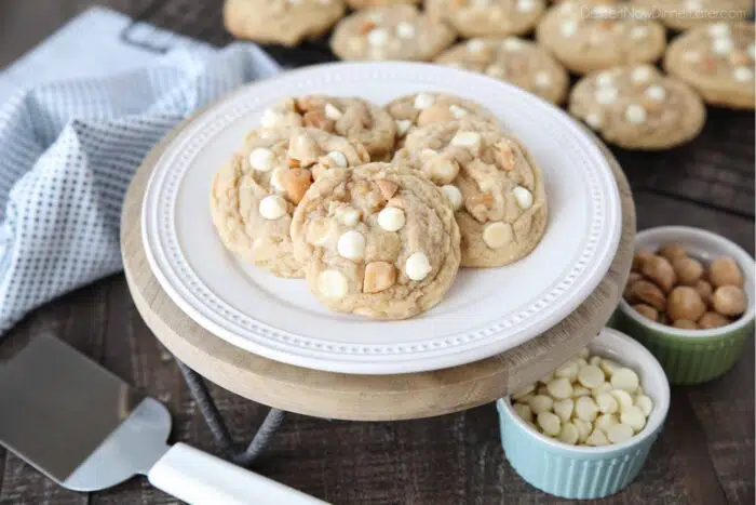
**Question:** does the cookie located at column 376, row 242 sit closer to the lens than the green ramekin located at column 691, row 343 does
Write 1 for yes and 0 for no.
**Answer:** 1

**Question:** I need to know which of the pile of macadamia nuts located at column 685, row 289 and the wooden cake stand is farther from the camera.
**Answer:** the pile of macadamia nuts

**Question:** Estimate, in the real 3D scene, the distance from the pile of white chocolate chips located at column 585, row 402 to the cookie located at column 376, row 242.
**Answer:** about 16.1 cm

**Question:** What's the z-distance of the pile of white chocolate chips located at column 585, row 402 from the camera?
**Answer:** about 73.7 cm

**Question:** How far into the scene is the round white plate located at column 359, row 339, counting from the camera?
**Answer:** about 66.0 cm

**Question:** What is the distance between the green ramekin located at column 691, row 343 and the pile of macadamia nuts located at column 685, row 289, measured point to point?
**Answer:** about 3.7 cm

